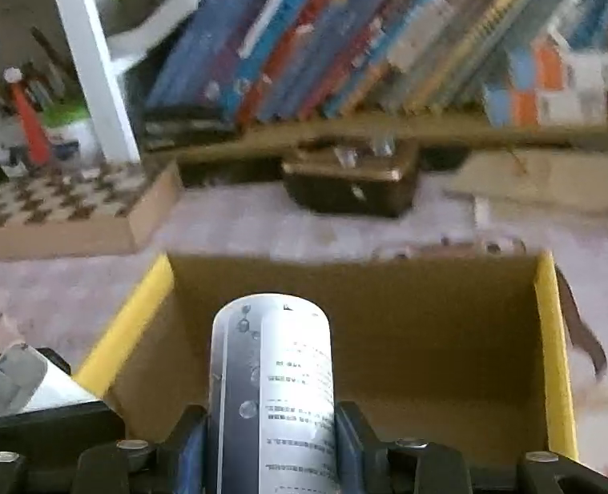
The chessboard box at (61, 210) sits 64 centimeters from the camera.
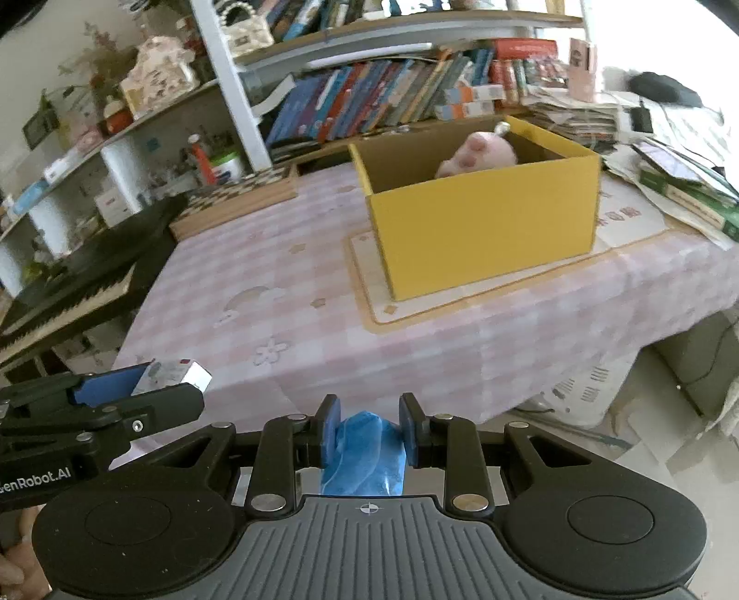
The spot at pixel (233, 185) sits 70 centimeters from the camera.
